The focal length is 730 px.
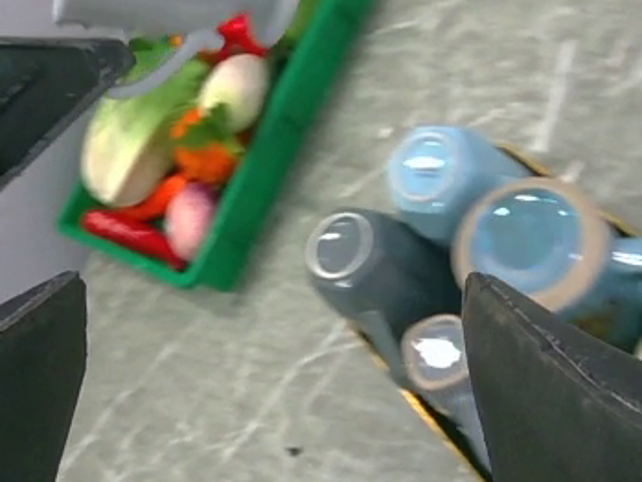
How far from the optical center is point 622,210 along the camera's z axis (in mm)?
500

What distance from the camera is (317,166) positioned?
26.71 inches

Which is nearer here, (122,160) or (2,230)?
(122,160)

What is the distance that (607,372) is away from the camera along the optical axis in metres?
0.09

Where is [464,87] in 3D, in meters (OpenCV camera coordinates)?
(0.123, -0.132, 0.617)

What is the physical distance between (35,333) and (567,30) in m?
0.56

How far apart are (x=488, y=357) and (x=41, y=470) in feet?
0.26

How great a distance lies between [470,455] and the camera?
47.6 centimetres

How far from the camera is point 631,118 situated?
1.713 feet

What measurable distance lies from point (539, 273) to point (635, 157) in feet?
0.58

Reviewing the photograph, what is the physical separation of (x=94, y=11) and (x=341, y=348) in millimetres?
368

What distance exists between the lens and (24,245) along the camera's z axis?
0.79 meters

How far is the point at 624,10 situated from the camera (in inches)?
22.01

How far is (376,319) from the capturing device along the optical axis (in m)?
0.47

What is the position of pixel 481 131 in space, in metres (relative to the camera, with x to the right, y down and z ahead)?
(0.131, -0.090, 0.591)

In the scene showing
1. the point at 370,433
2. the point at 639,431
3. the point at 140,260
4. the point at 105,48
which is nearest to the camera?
the point at 639,431

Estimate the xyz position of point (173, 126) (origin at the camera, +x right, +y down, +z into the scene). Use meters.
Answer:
(-0.147, -0.115, 0.712)

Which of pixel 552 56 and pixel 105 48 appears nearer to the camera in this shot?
pixel 105 48

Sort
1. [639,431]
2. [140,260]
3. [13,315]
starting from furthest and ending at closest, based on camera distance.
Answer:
[140,260], [13,315], [639,431]

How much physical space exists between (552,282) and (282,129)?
1.137 ft

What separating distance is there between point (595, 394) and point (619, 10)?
554 millimetres

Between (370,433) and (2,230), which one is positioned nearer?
(370,433)

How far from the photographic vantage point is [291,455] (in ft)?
1.88
